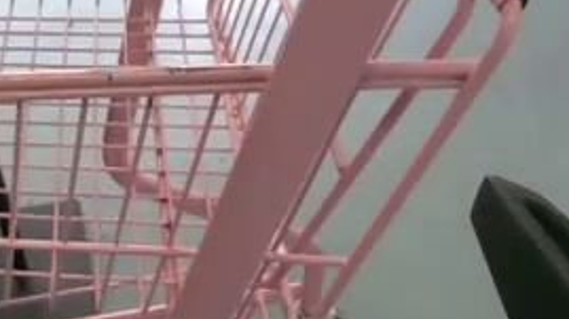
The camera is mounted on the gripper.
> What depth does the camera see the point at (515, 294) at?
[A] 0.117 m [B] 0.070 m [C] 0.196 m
A
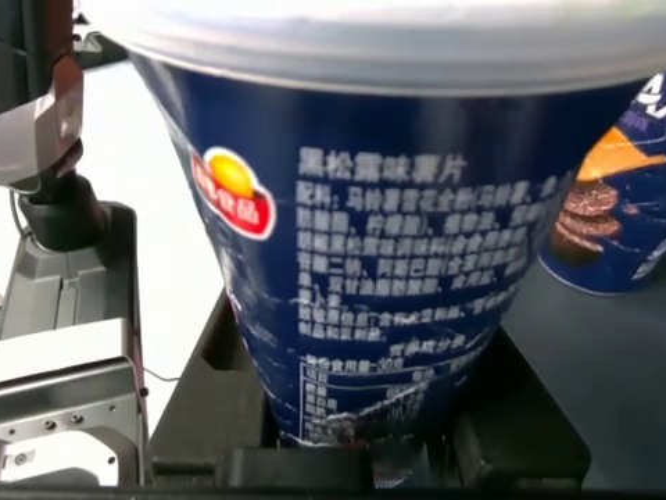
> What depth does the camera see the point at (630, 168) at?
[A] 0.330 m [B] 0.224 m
B
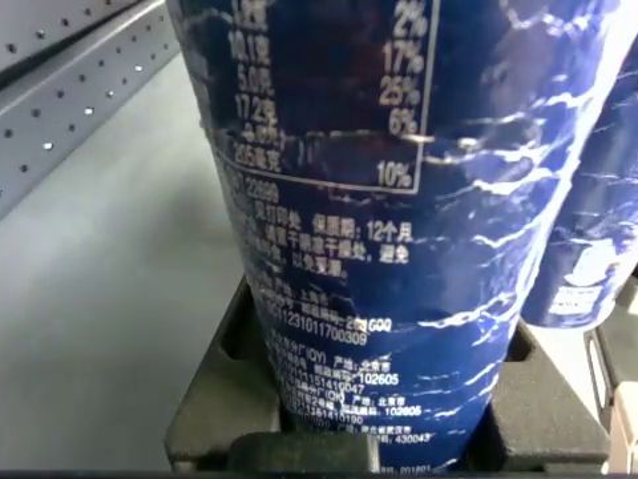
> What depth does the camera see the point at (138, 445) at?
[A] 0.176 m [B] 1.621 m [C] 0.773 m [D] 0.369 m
A
